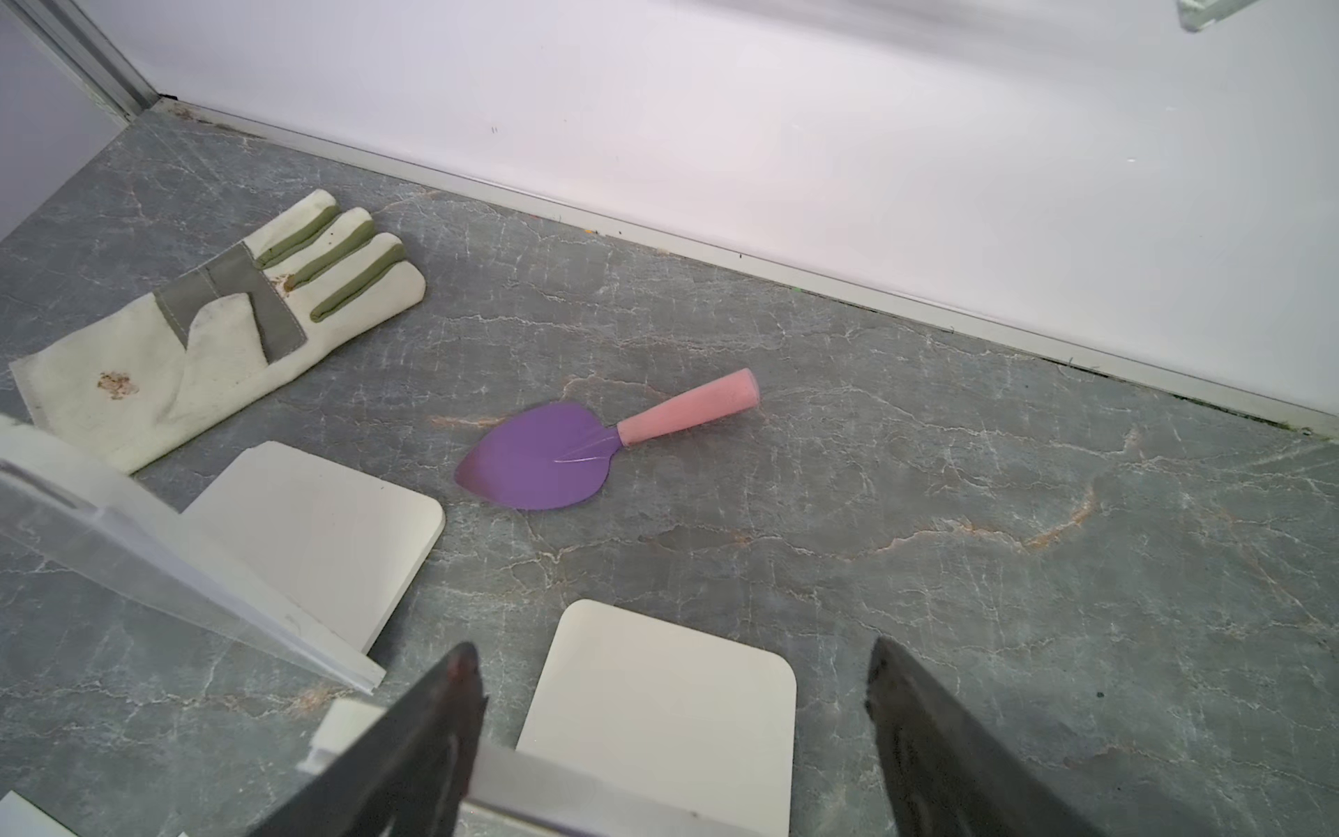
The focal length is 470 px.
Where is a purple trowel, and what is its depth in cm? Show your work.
Location: (537, 466)
Opposite edges: (458, 483), (759, 397)
Size in the image = √((759 - 458)² + (483 - 397)²) = 313 px
True size ≈ 20.8 cm
Distance from the camera = focal length · true size / size in the image = 470 · 20.8 / 313 = 31.2 cm
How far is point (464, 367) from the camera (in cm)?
35.9
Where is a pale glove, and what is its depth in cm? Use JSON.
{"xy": [211, 341], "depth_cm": 34.4}
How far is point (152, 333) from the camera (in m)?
0.349
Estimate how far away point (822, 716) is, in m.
0.283
